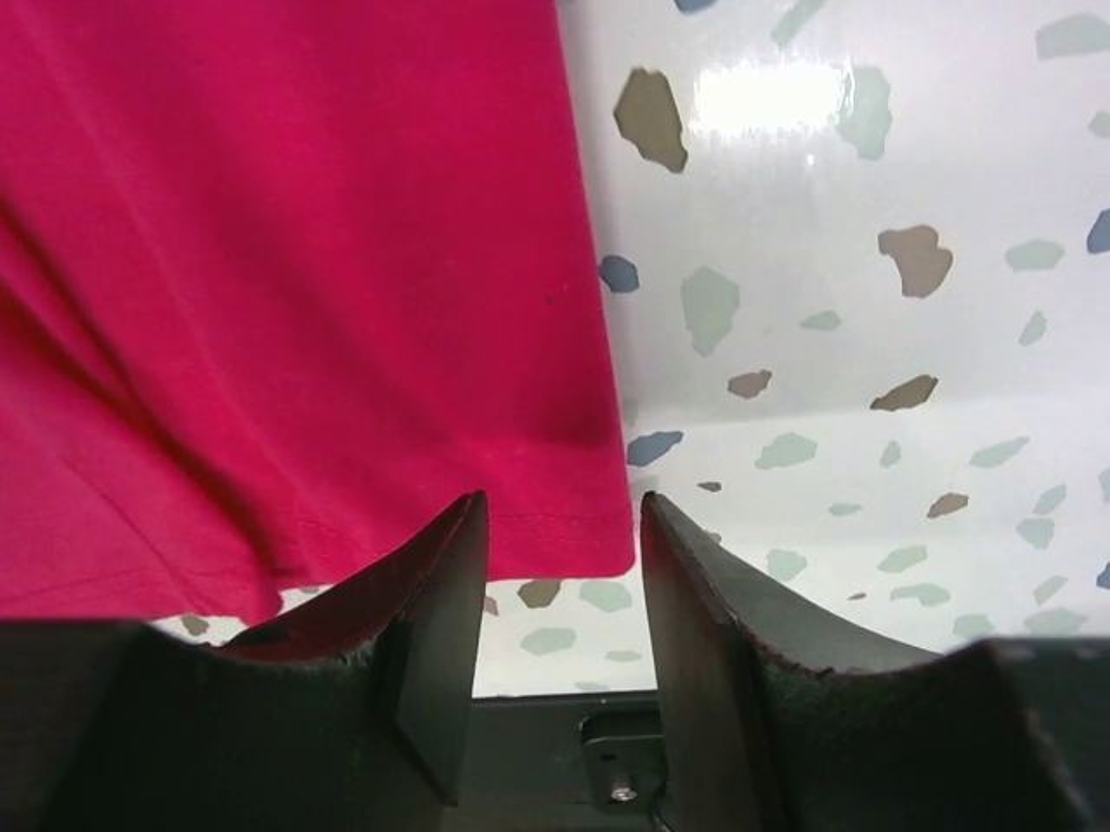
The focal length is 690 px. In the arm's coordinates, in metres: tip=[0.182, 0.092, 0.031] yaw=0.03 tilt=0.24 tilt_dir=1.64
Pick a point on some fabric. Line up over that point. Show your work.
Fabric: pixel (302, 304)
Going straight down, the gripper lands at: (564, 447)
Gap right in the image ≈ -0.056 m
Gap up in the image ≈ 0.038 m
Image right, in the arm's axes = (cos(yaw), sin(yaw)) = (cos(0.03), sin(0.03)) = (1.000, 0.030)
Image up, in the arm's axes = (-sin(yaw), cos(yaw)) = (-0.030, 1.000)
Move = gap right * image right + gap up * image up = -0.056 * (1.000, 0.030) + 0.038 * (-0.030, 1.000) = (-0.057, 0.036) m
Goal = tip + move = (0.182, 0.092) + (-0.057, 0.036) = (0.125, 0.128) m
Distance to move = sqrt((-0.057)^2 + 0.036^2) = 0.067 m
Lined up before moving (within 0.02 m)? 0.067 >= 0.02, so no
